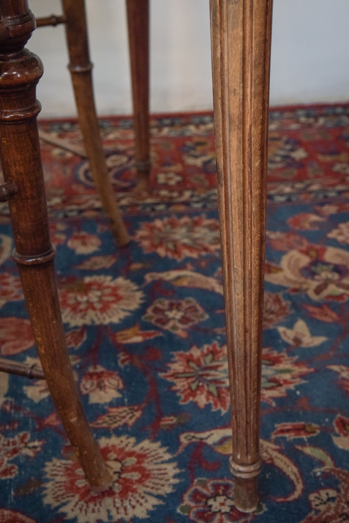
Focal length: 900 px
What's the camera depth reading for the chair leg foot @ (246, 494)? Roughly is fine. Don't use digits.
Nine hundred thirty-six millimetres.
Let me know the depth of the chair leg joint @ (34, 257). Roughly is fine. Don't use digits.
Eight hundred forty-three millimetres.
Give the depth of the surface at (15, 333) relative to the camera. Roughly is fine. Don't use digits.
One thousand two hundred six millimetres.
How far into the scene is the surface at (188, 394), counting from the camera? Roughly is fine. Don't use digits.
One thousand ninety-four millimetres.
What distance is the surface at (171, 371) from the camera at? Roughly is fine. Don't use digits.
One thousand one hundred thirty-one millimetres.
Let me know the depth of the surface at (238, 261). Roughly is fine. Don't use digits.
Eight hundred thirty-four millimetres.
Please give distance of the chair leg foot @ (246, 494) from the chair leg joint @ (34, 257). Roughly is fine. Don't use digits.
Three hundred thirty-three millimetres.
